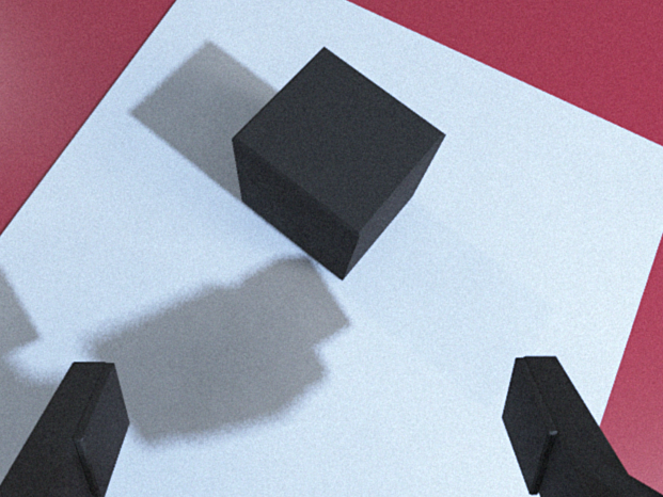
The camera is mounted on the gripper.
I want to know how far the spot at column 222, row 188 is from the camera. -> 21.7 cm
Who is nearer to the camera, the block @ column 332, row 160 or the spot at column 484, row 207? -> the block @ column 332, row 160
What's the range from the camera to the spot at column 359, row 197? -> 16.6 cm
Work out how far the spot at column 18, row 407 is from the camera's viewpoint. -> 18.7 cm
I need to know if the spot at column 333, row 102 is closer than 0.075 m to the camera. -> no
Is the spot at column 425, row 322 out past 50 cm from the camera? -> no
